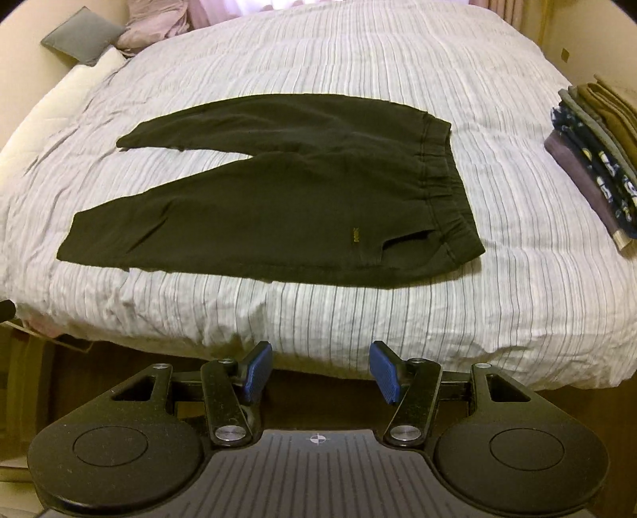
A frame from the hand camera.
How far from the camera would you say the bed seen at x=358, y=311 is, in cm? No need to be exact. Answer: That's 35 centimetres.
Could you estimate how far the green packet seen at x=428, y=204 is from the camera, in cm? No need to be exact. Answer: The camera can't see the green packet from here.
